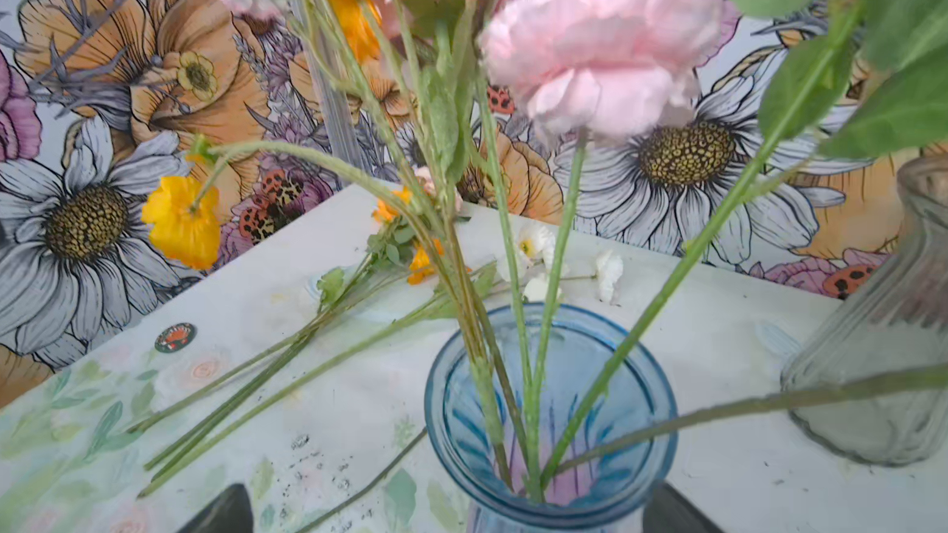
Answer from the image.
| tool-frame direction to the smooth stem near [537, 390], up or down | down |
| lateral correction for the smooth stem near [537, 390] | right |
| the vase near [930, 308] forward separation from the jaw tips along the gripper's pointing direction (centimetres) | 16.5 |
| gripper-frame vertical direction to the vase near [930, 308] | down |
